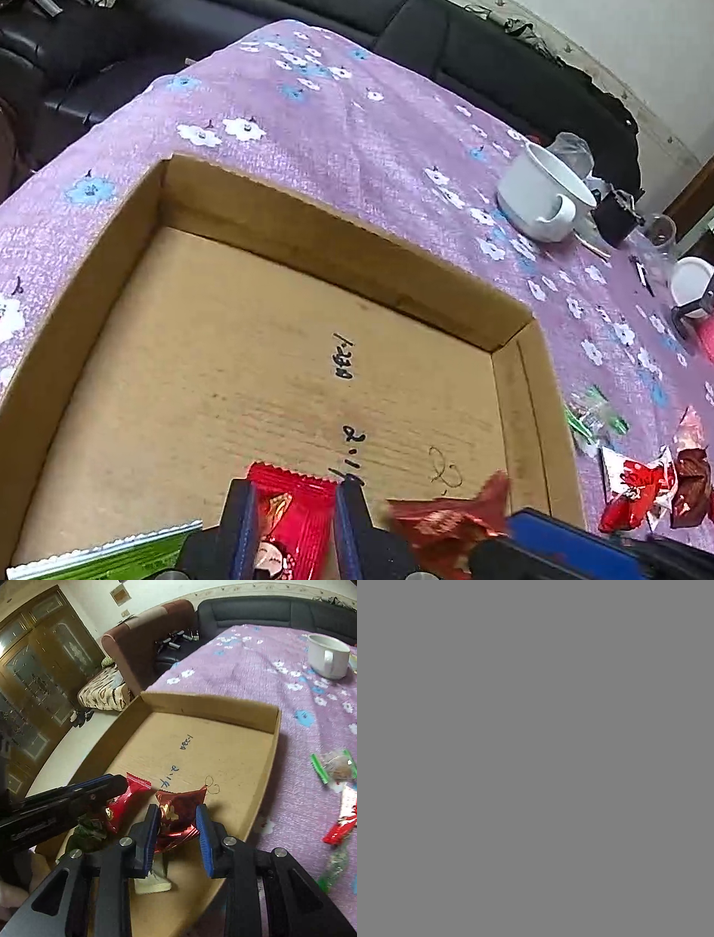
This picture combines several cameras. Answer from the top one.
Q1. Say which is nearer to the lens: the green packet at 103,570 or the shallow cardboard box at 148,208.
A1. Pretty sure it's the green packet.

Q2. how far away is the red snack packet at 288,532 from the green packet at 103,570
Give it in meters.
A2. Around 0.054 meters.

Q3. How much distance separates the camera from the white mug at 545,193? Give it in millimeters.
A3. 372 millimeters, roughly.

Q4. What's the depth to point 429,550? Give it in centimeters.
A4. Close to 14.4 centimeters.

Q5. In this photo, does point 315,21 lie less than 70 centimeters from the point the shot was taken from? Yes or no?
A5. no

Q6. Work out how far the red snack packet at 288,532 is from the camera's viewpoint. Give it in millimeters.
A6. It's 118 millimeters away.

